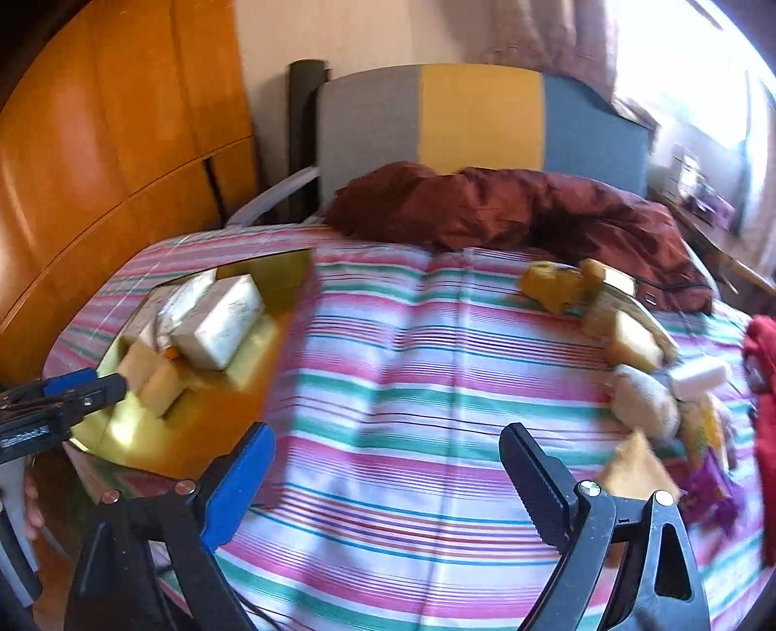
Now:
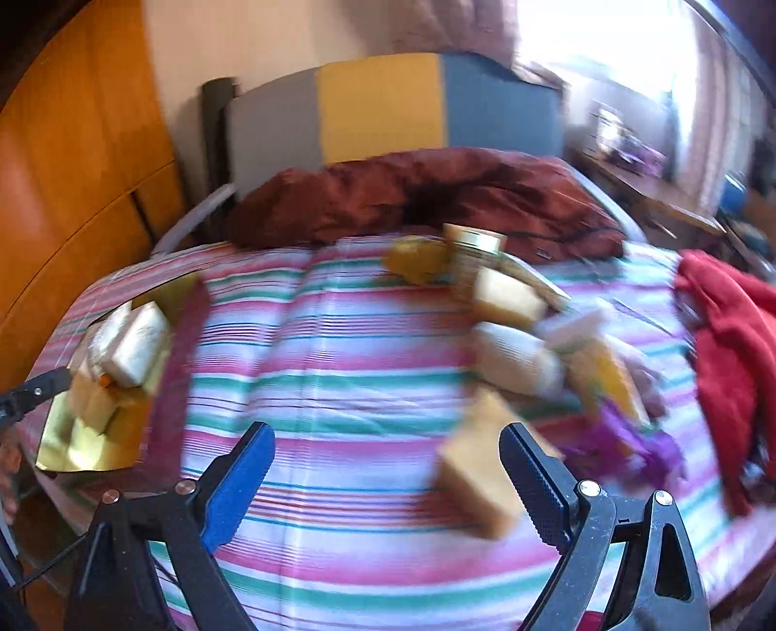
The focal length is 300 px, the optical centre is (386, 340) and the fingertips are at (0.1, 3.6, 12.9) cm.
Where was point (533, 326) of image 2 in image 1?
[655, 373]
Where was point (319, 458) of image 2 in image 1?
[469, 487]
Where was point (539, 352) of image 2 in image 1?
[667, 399]
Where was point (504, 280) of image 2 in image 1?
[633, 323]
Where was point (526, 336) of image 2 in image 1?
[656, 382]
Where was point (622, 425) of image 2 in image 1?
[718, 473]
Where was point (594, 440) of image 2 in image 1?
[694, 484]
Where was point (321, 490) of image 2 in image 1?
[471, 522]
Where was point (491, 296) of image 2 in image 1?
[627, 338]
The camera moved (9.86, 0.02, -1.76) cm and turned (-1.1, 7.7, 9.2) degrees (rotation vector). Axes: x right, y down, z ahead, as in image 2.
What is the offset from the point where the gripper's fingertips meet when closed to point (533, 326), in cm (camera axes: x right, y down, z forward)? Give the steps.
Same point in image 1: (655, 373)
Lens distortion: too large to triangulate
Depth by eye: about 25.7 cm
Right of the camera: about 13.8 cm
Down from the camera: about -1.3 cm
From the fingertips = (right, down, depth) - fingertips = (13.8, -1.3, 25.7) - (0.1, 3.6, 12.9) = (13.7, -4.9, 12.8) cm
Between the fingers? no
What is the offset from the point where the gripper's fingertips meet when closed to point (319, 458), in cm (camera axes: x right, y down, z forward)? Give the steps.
Same point in image 1: (469, 487)
Lens distortion: too large to triangulate
Depth by eye: about 20.9 cm
Right of the camera: about -5.0 cm
Down from the camera: about 8.9 cm
From the fingertips = (right, down, depth) - fingertips = (-5.0, 8.9, 20.9) - (0.1, 3.6, 12.9) = (-5.1, 5.3, 8.0) cm
Between the fingers? no
